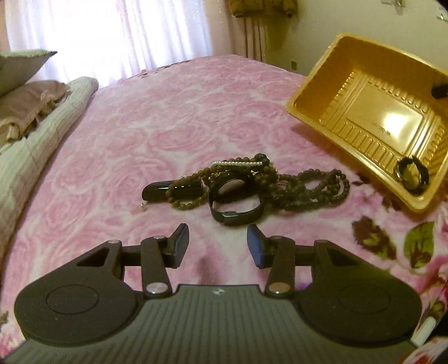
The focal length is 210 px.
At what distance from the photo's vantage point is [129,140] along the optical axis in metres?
0.406

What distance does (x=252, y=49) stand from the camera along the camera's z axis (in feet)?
5.595

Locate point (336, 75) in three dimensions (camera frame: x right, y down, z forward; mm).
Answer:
(211, -183, 299)

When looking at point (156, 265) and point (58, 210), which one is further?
point (58, 210)

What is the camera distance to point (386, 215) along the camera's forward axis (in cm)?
17.6

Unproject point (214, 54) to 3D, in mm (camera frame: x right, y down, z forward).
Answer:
(-42, -1113, 1661)

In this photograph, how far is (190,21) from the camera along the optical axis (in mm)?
1413

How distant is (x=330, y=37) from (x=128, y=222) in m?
1.748

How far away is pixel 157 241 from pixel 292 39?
210.2cm

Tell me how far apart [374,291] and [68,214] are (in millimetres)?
341

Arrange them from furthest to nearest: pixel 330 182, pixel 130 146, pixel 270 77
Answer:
pixel 270 77, pixel 130 146, pixel 330 182

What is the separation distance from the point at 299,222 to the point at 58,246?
0.962ft

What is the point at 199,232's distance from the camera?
20.7 cm

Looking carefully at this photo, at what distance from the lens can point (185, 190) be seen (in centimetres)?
23.7

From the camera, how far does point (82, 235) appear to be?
216 mm

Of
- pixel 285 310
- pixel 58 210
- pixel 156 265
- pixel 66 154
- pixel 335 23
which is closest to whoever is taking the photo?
pixel 285 310

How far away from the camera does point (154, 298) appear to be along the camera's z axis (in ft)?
0.184

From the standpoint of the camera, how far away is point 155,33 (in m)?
1.380

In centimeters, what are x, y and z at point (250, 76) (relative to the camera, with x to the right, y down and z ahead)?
(10.8, -34.7, 66.2)

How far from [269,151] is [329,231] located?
0.504 feet

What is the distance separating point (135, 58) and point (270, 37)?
50.06 inches

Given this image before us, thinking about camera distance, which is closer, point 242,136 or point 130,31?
point 242,136
